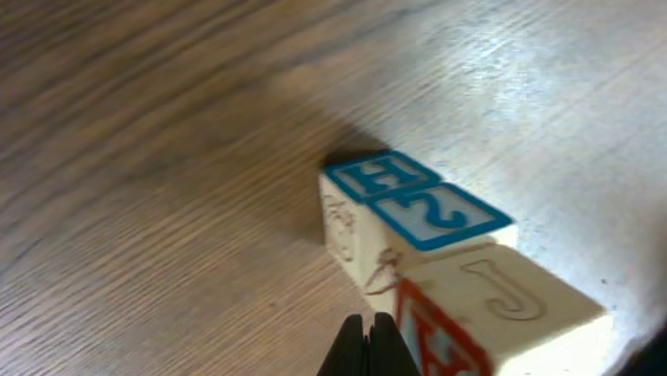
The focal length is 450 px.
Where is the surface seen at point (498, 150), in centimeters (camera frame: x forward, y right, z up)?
(17.9, 6.8, 1.5)

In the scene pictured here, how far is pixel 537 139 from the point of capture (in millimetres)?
187

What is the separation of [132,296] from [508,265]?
0.107m

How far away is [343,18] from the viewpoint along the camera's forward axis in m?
0.133

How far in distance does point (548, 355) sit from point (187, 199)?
0.102 m

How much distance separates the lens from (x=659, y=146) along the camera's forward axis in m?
0.230

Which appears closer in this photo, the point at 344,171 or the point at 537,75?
the point at 344,171

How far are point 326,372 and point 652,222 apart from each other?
27.3 cm

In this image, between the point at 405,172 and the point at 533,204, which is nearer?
the point at 405,172

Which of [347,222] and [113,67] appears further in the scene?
[347,222]

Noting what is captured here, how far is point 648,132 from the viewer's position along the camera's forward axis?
221mm

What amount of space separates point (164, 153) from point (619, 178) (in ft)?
0.720

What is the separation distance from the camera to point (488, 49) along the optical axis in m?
0.159

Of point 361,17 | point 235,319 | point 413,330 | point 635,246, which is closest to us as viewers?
point 413,330

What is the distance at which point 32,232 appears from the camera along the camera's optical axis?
12.1 cm

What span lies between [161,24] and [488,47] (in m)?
0.109

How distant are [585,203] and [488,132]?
0.087m

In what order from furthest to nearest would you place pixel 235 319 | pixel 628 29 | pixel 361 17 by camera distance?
pixel 628 29 > pixel 235 319 > pixel 361 17

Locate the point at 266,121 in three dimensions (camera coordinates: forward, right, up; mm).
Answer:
(135, -19, 20)

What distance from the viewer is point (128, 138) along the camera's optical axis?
0.122 meters

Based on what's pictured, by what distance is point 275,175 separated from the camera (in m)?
0.143

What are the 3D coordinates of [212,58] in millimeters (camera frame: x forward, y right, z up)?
(123, -32, 34)

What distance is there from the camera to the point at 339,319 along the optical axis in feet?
0.580
